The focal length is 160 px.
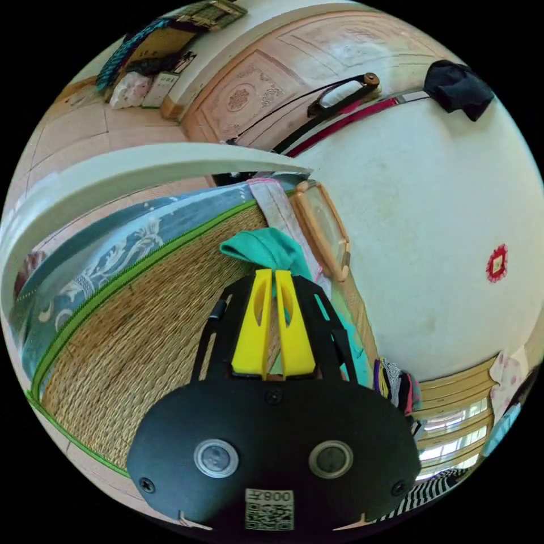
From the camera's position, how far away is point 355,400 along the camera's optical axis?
44 mm

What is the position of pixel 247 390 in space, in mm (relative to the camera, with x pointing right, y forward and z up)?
(-10, 49, -41)

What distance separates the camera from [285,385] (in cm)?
5.1

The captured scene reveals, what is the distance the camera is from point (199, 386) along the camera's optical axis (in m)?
0.049

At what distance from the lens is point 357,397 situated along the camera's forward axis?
4.5cm

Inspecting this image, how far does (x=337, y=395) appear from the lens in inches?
1.82

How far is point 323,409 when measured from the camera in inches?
1.67

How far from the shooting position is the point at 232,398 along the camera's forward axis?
0.151ft

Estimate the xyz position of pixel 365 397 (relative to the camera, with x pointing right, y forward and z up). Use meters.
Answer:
(0.035, 0.044, -0.046)

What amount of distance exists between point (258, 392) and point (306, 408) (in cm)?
1.8

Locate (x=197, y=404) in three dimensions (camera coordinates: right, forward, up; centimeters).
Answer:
(-2.8, 4.2, -4.6)

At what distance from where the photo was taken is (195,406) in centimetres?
4.2

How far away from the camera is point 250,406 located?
0.144 ft
